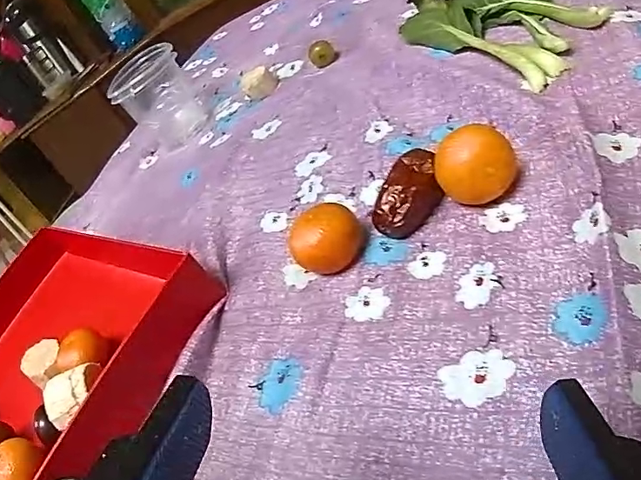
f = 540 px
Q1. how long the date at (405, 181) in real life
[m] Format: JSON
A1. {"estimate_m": 0.045}

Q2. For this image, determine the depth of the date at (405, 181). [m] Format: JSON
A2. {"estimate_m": 0.241}

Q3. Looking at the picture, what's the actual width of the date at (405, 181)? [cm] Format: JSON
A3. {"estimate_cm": 2.7}

